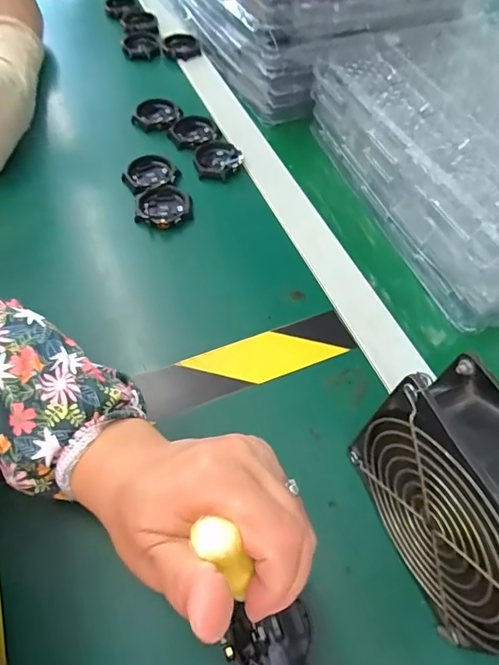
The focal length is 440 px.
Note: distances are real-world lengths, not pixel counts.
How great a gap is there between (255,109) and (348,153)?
0.146 meters

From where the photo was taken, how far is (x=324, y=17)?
1.462 ft

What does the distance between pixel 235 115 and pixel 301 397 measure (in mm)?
391

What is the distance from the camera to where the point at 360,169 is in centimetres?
43.7

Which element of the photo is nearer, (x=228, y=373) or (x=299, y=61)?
(x=228, y=373)

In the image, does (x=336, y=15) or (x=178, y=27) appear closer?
(x=336, y=15)

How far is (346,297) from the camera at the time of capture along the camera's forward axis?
0.380 m

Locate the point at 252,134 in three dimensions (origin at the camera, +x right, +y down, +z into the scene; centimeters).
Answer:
(0.3, -23.4, 50.9)

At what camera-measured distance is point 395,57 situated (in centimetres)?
48.2

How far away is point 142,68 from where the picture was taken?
59.7cm

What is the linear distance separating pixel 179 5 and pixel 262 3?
8.80 inches

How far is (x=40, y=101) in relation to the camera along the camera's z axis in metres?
0.516

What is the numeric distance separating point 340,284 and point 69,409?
0.249 metres

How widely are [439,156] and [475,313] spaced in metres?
0.146

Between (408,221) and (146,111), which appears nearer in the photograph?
(408,221)

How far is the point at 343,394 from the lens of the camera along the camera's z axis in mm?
332

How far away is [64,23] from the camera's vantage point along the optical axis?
0.712 meters

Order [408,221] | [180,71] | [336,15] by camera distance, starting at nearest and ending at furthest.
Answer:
[408,221] → [336,15] → [180,71]

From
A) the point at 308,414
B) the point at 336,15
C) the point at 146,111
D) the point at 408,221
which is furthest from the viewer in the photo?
the point at 146,111

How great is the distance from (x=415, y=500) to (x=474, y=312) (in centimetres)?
18.9

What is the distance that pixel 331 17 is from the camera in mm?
448

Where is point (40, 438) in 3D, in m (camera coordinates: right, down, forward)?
(-0.108, 0.054, 0.225)

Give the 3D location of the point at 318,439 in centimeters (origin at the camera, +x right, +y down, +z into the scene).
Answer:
(4.8, 7.6, 31.5)
